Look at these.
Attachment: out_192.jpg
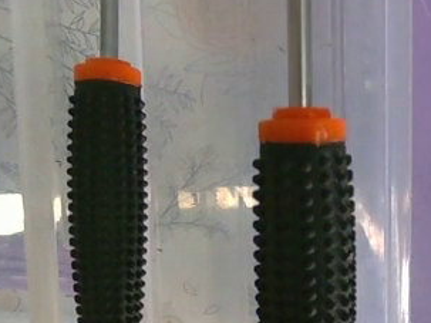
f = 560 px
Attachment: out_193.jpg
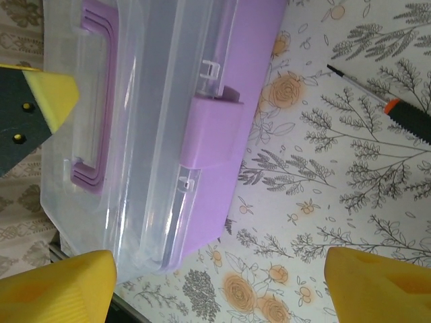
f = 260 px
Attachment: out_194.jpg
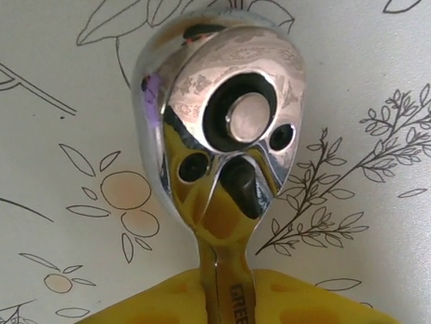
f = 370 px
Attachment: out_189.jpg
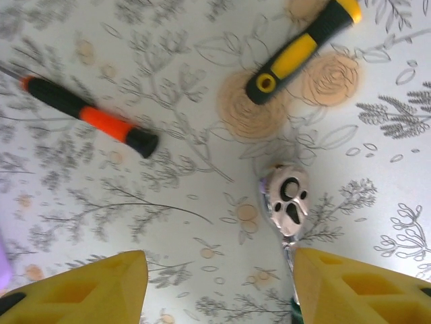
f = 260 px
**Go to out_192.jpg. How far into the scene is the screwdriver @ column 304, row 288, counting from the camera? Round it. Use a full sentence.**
Seen from the camera, the screwdriver @ column 304, row 288 lies at a depth of 7 centimeters.

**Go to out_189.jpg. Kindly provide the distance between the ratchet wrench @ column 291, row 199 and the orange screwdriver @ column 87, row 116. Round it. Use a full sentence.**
The Euclidean distance from the ratchet wrench @ column 291, row 199 to the orange screwdriver @ column 87, row 116 measures 13 centimeters.

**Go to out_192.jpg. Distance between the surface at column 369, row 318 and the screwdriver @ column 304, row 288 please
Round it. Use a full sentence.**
The actual distance between the surface at column 369, row 318 and the screwdriver @ column 304, row 288 is close to 17 centimeters.

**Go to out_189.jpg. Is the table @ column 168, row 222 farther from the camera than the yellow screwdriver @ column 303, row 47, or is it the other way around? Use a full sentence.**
Between the table @ column 168, row 222 and the yellow screwdriver @ column 303, row 47, the one lying at greater depth is the table.

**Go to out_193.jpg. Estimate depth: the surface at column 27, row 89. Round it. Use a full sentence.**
The image puts the surface at column 27, row 89 at a depth of 13 centimeters.

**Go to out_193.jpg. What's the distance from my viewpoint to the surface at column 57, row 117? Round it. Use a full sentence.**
The surface at column 57, row 117 is at a depth of 15 centimeters.

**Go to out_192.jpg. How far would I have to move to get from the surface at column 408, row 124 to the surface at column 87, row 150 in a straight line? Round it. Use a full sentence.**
A string stretched from the surface at column 408, row 124 to the surface at column 87, row 150 would measure 17 centimeters.

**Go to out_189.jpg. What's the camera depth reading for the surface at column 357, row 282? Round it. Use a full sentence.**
The estimated depth of the surface at column 357, row 282 from the camera is 7 centimeters.

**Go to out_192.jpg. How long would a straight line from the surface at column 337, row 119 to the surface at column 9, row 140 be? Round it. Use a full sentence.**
The surface at column 337, row 119 and the surface at column 9, row 140 are 16 centimeters apart.

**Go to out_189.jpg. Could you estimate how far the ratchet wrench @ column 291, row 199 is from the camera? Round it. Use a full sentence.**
In camera coordinates, the ratchet wrench @ column 291, row 199 has a depth of 14 centimeters.

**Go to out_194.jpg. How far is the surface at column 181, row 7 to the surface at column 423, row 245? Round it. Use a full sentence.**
The distance of the surface at column 181, row 7 from the surface at column 423, row 245 is about 8 centimeters.

